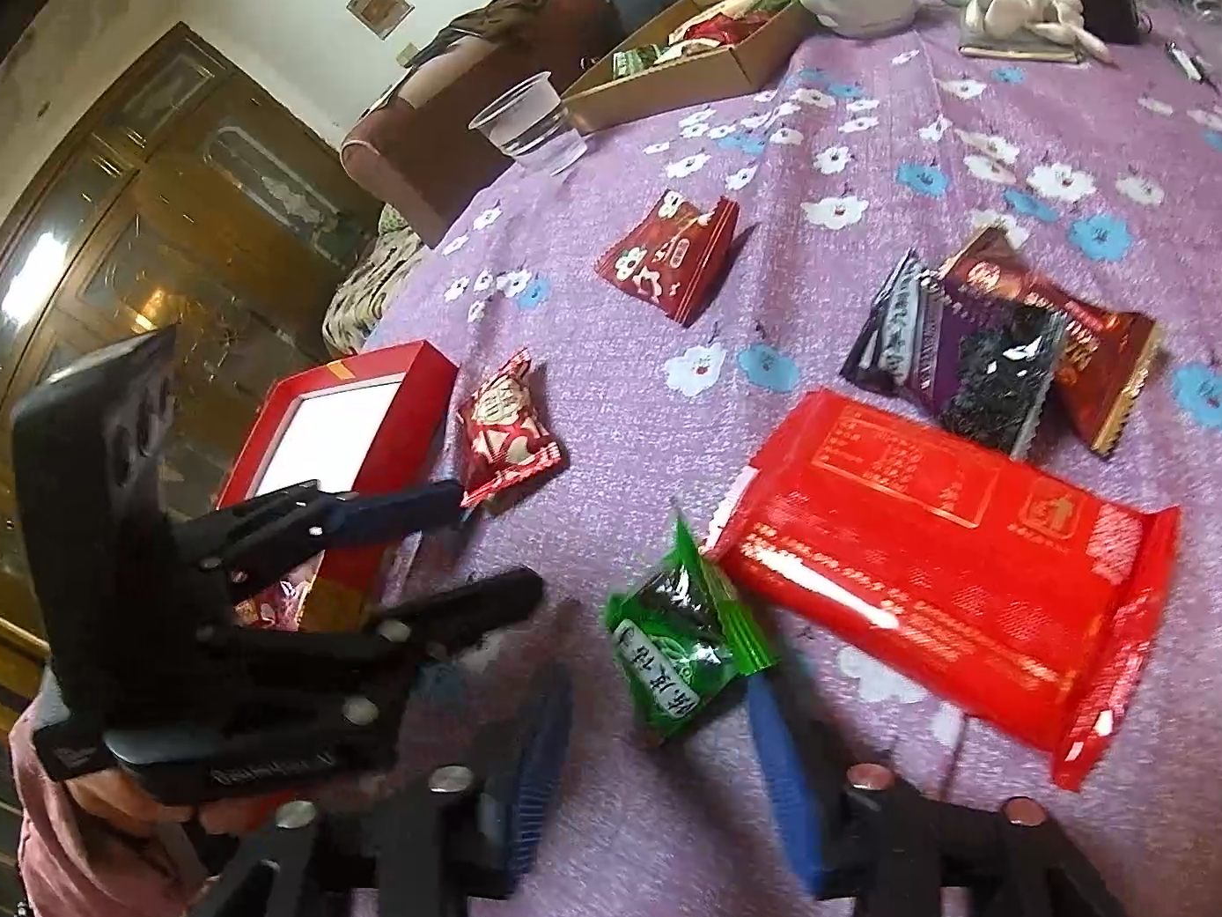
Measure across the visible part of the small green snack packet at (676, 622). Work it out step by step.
True span ≈ 3.4 cm
Edges: (619, 663), (730, 585)
Span in the image = √((730 − 619)² + (663 − 585)²) = 136 px
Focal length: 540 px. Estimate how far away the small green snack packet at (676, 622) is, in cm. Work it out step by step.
Depth = focal length × true span / span in the image = 540 × 3.4 / 136 = 13.5 cm
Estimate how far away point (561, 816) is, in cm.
13.7
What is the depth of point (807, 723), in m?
0.092
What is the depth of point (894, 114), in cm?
18.5
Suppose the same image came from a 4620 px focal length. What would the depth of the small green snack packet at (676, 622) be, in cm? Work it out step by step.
Depth = focal length × true span / span in the image = 4620 × 3.4 / 136 = 115.5 cm
